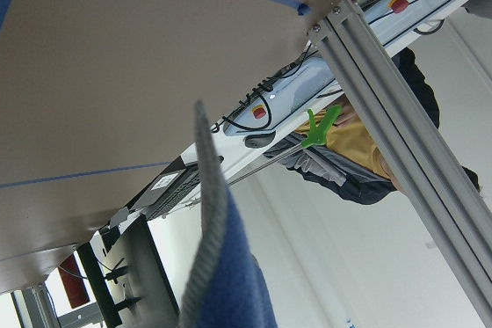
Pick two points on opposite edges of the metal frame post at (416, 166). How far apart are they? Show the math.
True span ≈ 6.3 cm
Edges: (398, 178), (448, 148)
Apparent span = √((448 - 398)² + (178 - 148)²) = 58 px
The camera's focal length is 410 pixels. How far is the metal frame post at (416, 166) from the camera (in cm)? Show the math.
Distance from the camera = focal length · true span / apparent span = 410 · 6.3 / 58 = 44.5 cm
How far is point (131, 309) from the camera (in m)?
1.128
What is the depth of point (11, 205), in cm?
64.4
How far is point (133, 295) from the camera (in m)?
1.091
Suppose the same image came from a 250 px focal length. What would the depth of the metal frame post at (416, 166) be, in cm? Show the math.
Distance from the camera = focal length · true span / apparent span = 250 · 6.3 / 58 = 27.2 cm
